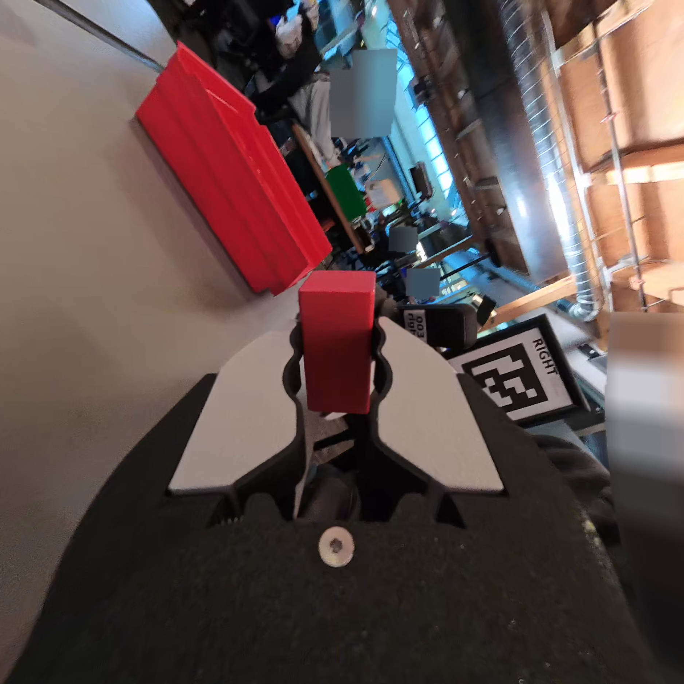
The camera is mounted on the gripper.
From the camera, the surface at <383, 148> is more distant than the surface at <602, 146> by 153.8 centimetres.
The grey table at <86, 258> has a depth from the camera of 23.3 centimetres.
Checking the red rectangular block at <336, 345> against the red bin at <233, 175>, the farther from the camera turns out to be the red bin.
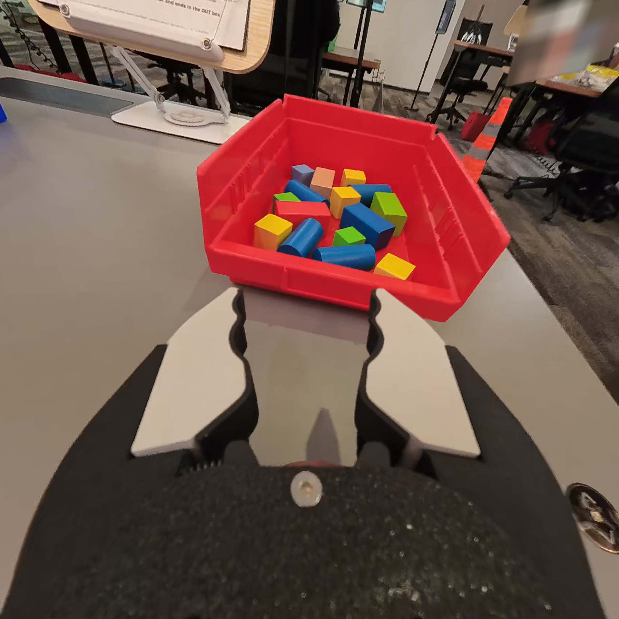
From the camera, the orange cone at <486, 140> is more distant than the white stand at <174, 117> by 99.4 centimetres.
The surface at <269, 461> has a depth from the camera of 15.9 centimetres.
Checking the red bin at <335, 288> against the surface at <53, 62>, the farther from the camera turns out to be the surface at <53, 62>.
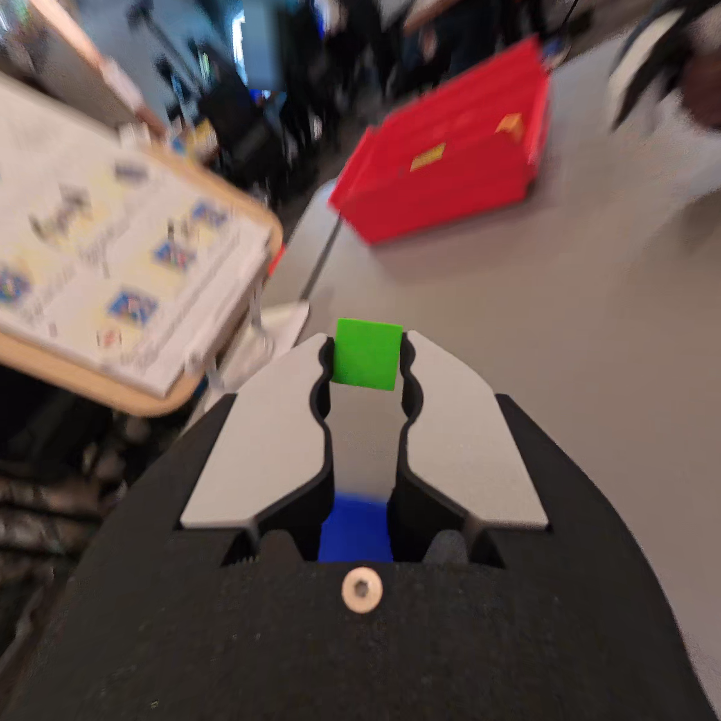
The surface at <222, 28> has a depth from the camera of 435.2 centimetres.
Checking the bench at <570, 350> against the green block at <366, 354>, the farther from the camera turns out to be the bench.
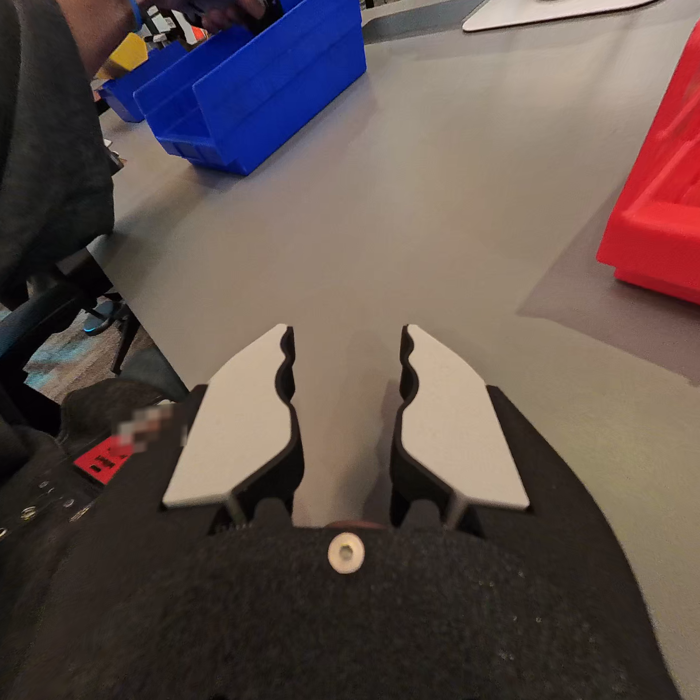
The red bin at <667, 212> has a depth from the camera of 11.5 centimetres.
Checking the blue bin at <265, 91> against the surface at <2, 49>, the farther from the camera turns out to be the blue bin at <265, 91>.
